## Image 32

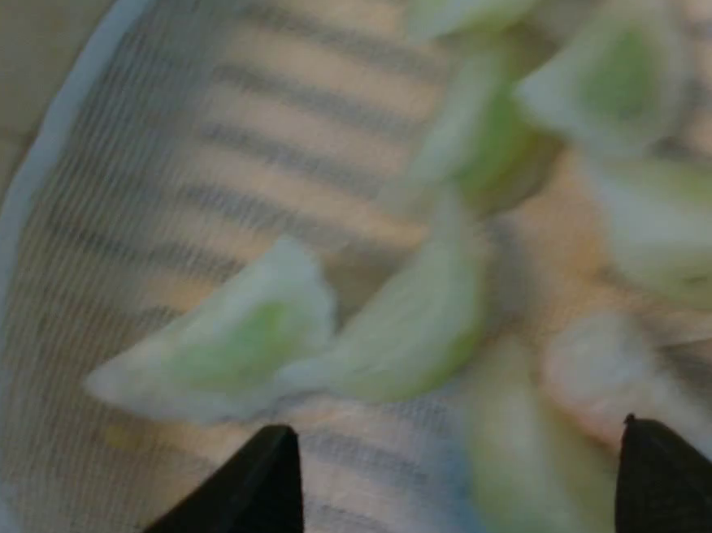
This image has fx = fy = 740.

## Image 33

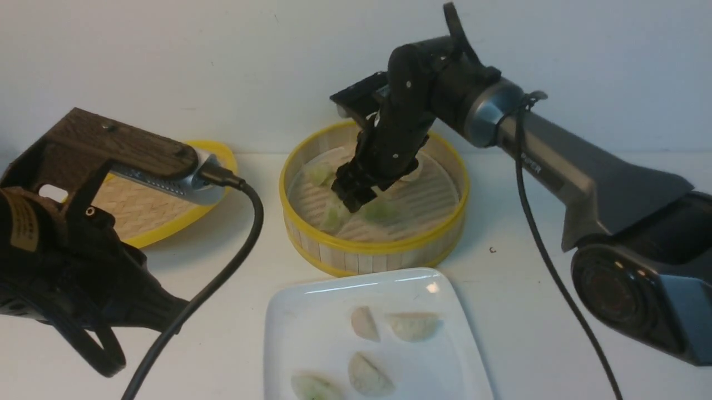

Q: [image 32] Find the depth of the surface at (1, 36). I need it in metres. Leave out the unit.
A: 0.127
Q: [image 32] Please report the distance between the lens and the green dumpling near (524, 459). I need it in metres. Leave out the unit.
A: 0.131
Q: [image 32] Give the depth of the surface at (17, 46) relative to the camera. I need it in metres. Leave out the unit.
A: 0.130
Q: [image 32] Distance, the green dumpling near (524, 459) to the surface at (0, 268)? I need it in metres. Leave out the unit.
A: 0.102
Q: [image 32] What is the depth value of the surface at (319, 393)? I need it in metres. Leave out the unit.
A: 0.146
